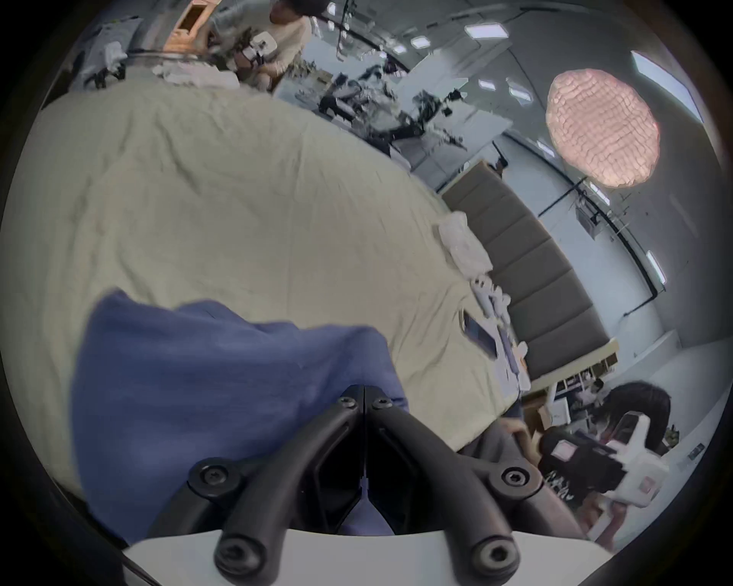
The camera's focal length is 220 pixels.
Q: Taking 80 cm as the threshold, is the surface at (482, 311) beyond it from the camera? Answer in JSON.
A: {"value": false}
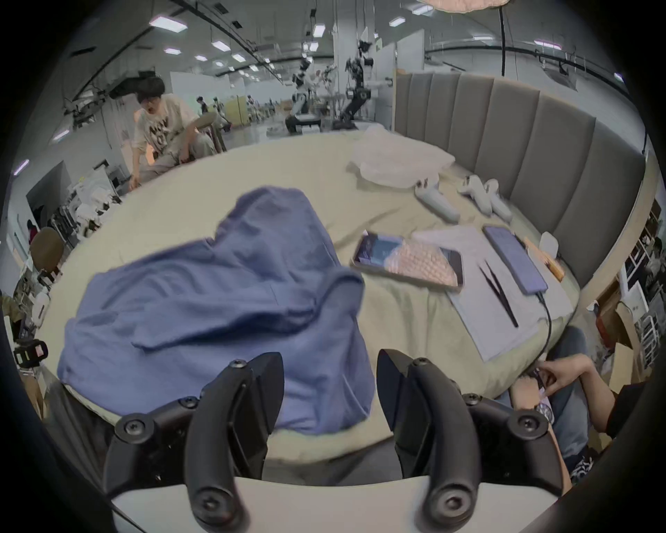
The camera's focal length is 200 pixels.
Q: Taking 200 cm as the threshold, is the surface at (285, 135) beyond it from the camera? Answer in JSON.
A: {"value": true}
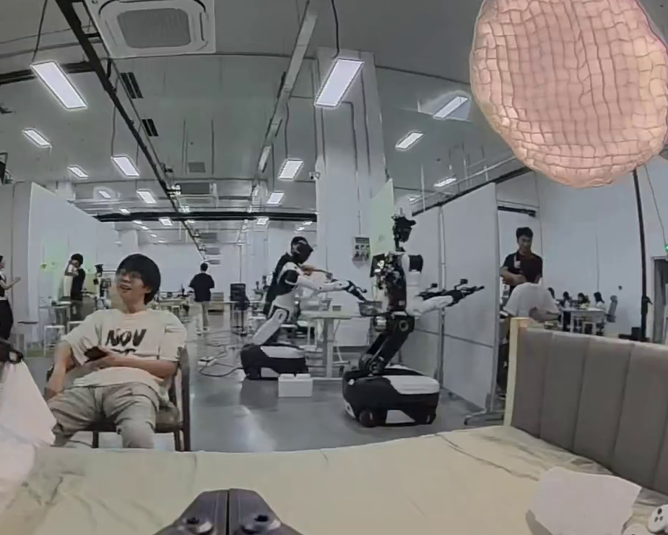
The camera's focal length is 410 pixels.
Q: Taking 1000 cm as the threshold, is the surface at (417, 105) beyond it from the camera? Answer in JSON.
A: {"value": false}
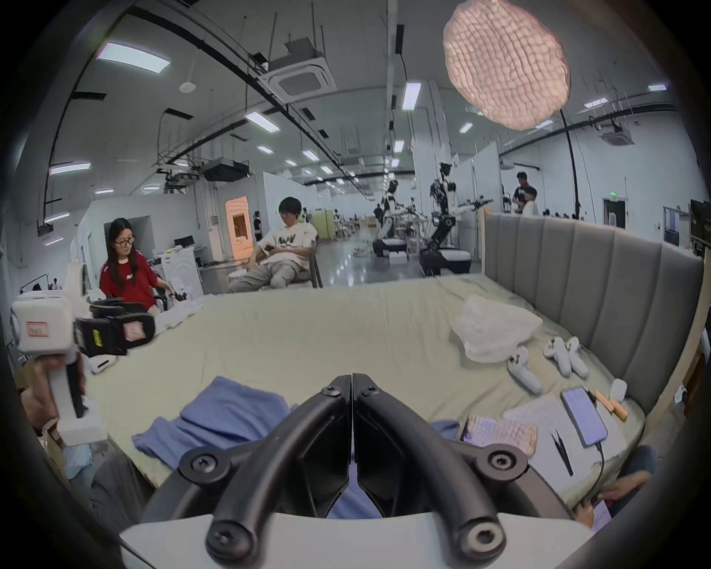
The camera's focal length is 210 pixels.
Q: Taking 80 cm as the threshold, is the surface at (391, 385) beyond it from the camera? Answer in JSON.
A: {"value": false}
